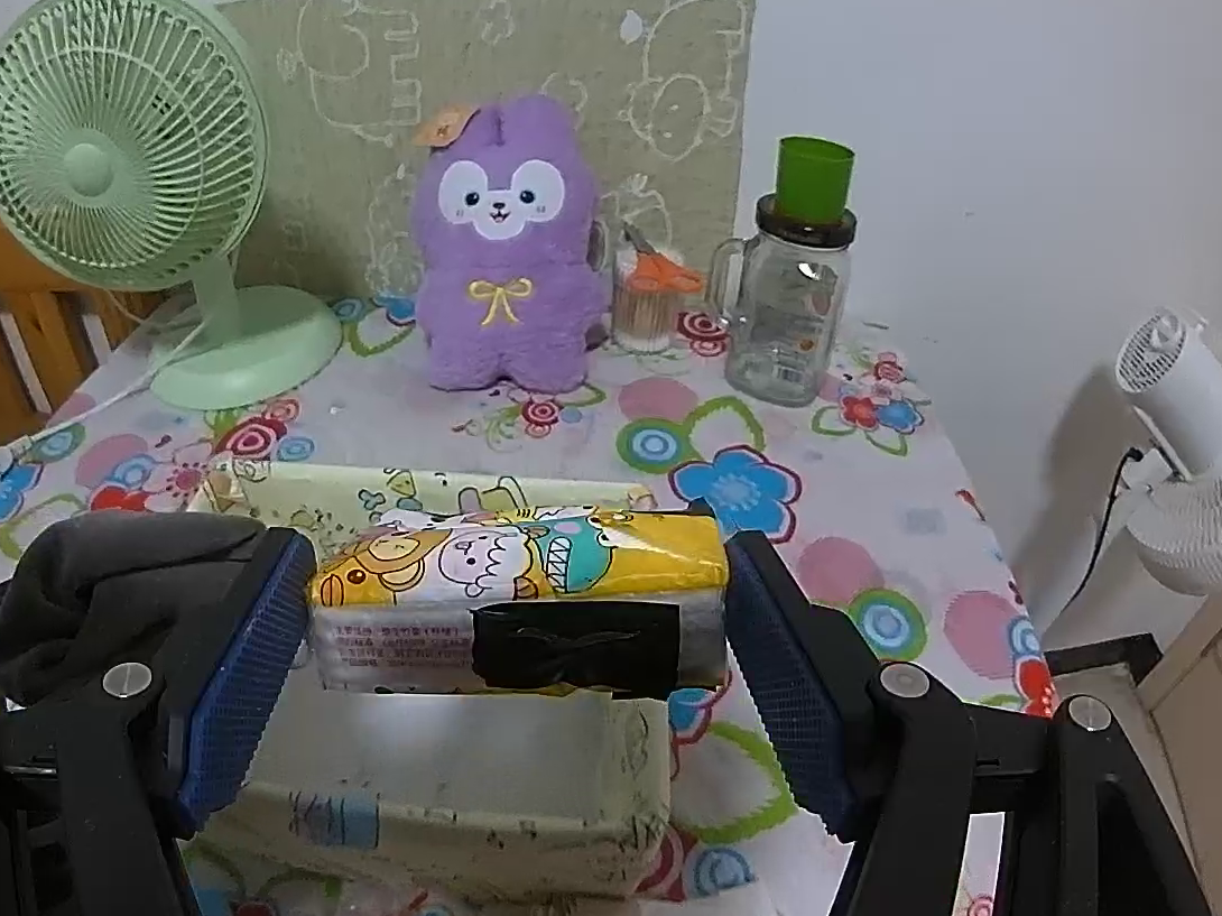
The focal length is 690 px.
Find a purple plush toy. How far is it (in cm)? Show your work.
Location: (506, 266)
Edges: (417, 253), (599, 239)
Size in pixels = √((599 - 417)² + (253 - 239)²) = 183 px
Real size ≈ 13.5 cm
Distance = focal length · real size / size in pixels = 690 · 13.5 / 183 = 50.9 cm
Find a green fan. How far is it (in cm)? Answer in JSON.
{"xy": [129, 178], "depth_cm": 35.5}
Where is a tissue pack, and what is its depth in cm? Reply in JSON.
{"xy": [515, 603], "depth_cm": 10.5}
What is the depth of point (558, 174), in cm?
49.1
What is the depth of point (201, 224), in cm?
39.8
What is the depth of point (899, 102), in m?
0.48
